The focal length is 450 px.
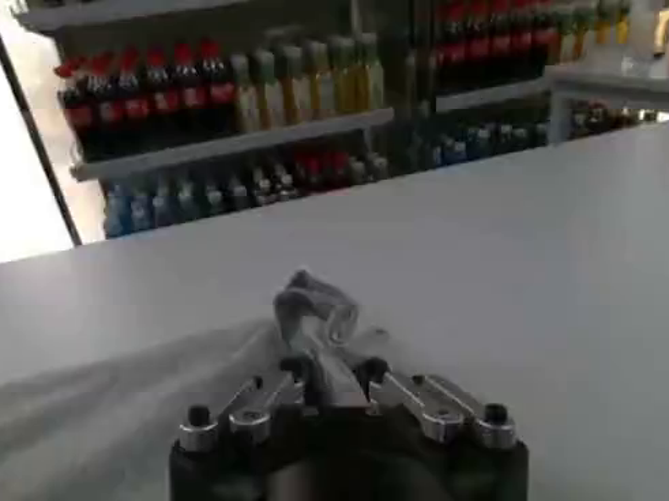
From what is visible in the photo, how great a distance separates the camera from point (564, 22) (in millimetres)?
1375

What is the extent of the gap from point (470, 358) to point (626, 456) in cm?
8.8

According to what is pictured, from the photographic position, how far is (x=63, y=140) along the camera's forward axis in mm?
1199

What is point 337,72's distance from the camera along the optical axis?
49.06 inches

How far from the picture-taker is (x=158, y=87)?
3.673 feet

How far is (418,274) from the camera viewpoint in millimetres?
368

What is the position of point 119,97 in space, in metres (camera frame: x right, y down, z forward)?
(-0.542, -0.385, 1.099)

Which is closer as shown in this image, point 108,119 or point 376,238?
point 376,238

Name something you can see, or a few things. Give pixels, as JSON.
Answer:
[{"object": "shirt", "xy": [308, 306]}]

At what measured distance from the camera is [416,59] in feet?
3.889

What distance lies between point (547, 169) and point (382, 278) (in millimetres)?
298

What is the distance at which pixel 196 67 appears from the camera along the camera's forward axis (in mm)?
1145

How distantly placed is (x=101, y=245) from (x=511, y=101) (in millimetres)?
1540

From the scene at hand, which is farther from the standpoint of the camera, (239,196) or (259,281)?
(239,196)

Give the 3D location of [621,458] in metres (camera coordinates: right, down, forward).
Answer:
(0.129, 0.094, 0.208)

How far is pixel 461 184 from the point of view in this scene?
0.528m

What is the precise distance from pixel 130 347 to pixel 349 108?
1.103m

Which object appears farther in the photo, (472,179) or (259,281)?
(472,179)
